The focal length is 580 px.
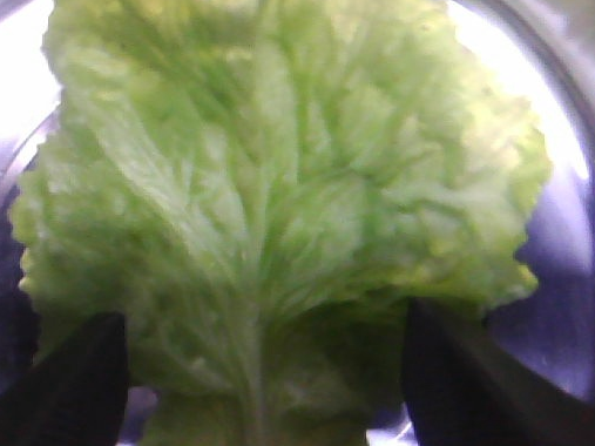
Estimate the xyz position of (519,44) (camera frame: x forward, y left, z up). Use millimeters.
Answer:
(125, -47, 38)

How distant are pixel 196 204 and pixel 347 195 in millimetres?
28

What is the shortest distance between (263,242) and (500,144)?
0.153 ft

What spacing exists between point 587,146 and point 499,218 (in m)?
0.034

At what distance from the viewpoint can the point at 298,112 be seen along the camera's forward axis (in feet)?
0.342

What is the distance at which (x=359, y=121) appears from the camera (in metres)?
0.105

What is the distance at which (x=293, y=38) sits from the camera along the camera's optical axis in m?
0.099

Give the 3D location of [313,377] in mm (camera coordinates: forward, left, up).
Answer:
(117, -3, -31)

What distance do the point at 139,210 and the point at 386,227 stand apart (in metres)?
0.047

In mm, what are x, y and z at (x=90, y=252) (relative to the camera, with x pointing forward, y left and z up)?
(111, 40, -6)

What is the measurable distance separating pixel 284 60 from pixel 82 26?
0.035 meters

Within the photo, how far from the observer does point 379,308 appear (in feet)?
0.383

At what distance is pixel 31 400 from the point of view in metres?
0.080

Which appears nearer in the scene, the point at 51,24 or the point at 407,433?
the point at 51,24

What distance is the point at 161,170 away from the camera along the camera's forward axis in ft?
0.344

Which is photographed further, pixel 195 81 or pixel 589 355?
pixel 589 355

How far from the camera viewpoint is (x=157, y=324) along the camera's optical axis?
11.4cm

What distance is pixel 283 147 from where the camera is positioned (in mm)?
106

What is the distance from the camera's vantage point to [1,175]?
0.405 ft
